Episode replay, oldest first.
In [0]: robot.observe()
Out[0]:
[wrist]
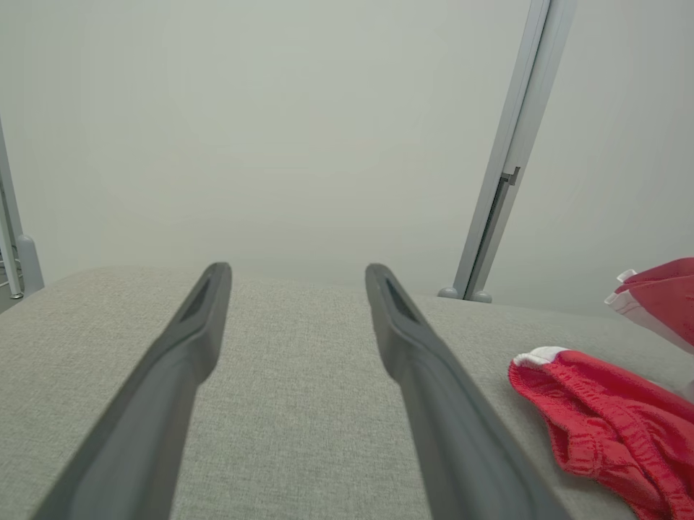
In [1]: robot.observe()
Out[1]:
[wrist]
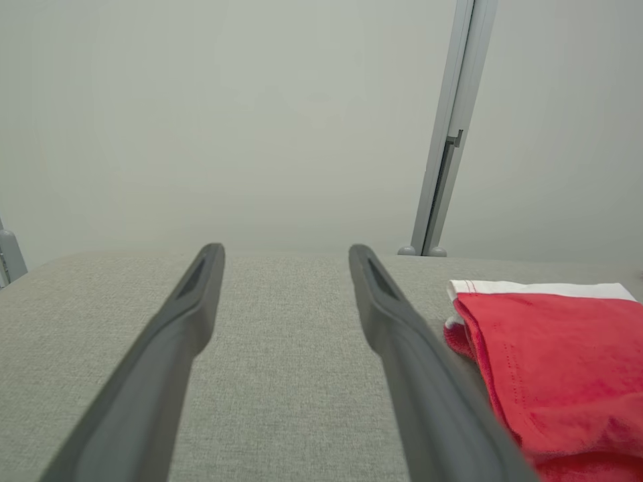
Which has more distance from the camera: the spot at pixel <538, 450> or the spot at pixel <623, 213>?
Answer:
spot at pixel <623, 213>
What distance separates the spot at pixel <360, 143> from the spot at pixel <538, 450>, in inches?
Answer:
23.0
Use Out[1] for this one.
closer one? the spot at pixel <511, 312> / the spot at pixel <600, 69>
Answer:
spot at pixel <511, 312>
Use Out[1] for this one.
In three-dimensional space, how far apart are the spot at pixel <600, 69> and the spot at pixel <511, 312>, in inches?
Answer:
25.5
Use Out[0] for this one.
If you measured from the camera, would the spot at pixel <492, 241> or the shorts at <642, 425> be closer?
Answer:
shorts at <642, 425>
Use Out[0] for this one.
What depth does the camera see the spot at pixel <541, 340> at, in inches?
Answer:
15.9
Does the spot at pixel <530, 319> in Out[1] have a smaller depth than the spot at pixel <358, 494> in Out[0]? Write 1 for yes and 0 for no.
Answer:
0
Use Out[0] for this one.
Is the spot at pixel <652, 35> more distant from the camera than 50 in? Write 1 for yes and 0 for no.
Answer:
0
